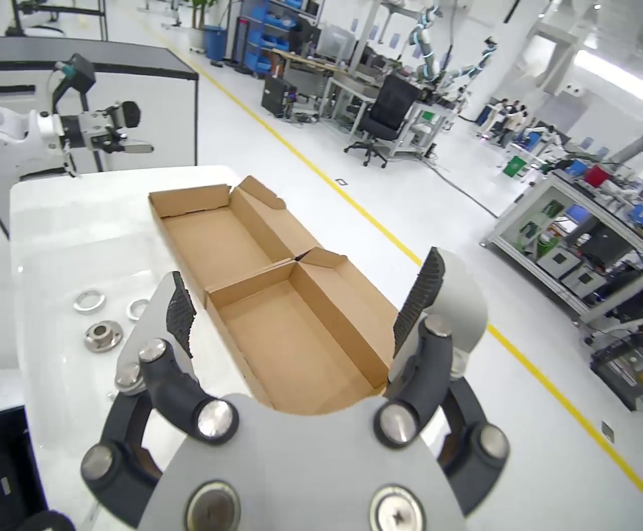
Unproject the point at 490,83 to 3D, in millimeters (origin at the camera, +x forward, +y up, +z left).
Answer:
(4645, 3679, -3882)

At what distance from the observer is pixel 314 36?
3610 mm

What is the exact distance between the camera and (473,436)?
63 mm

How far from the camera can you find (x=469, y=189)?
3.747m

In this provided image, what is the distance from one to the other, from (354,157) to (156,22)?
16.230 ft

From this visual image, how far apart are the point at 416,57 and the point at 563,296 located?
13.996 ft

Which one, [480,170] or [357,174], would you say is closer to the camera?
[357,174]

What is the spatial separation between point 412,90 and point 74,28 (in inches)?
169.61

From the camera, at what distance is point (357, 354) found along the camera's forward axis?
494mm

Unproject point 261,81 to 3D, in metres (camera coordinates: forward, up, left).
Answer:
(4.502, 3.378, 0.849)

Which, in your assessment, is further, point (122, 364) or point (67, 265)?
point (67, 265)

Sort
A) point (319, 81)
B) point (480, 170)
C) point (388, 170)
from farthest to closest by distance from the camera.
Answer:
point (480, 170), point (319, 81), point (388, 170)

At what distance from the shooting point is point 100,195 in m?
0.613

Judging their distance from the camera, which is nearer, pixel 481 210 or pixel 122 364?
pixel 122 364

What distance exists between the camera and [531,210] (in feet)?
7.476

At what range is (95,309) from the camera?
42.4cm

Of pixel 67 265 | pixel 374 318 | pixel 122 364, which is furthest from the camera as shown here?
pixel 374 318

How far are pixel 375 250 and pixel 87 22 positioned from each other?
456.0 cm

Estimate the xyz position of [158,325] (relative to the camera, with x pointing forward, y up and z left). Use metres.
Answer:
(0.088, -0.024, 0.054)

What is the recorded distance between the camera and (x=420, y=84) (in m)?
3.388

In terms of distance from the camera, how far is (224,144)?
97.69 inches

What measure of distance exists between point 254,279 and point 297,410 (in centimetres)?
25.9

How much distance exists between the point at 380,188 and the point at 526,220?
1573 millimetres
